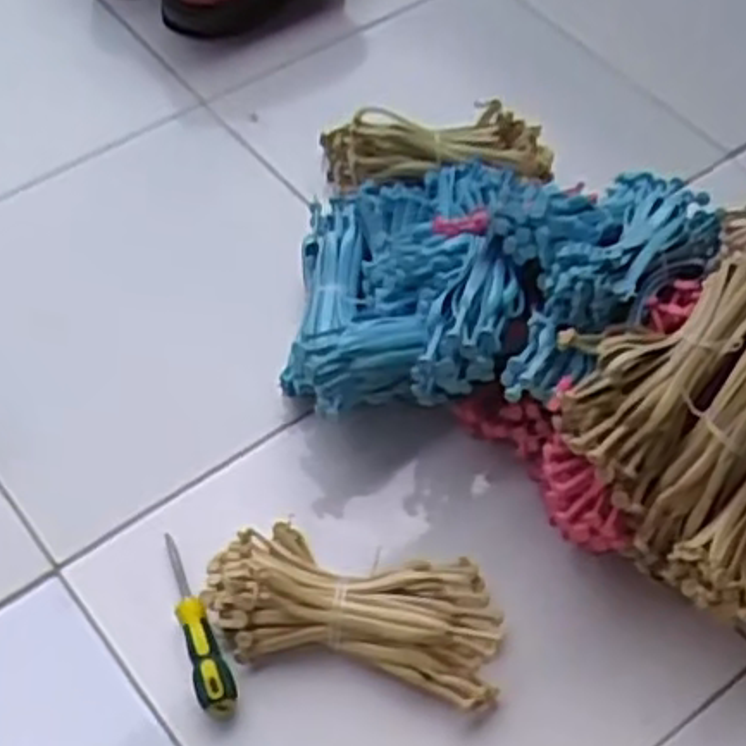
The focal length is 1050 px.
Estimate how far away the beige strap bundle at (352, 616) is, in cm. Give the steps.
Endpoints: (204, 578), (503, 645)
True size ≈ 23.6 cm
Apparent size = sqrt((503 - 204)^2 + (645 - 578)^2) = 306 px
Depth = focal length * true size / apparent size = 1050 * 23.6 / 306 = 81.0 cm
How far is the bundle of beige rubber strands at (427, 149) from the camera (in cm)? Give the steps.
Endpoints: (322, 163), (553, 152)
True size ≈ 23.0 cm
Apparent size = sqrt((553 - 322)^2 + (163 - 152)^2) = 231 px
Depth = focal length * true size / apparent size = 1050 * 23.0 / 231 = 104.5 cm
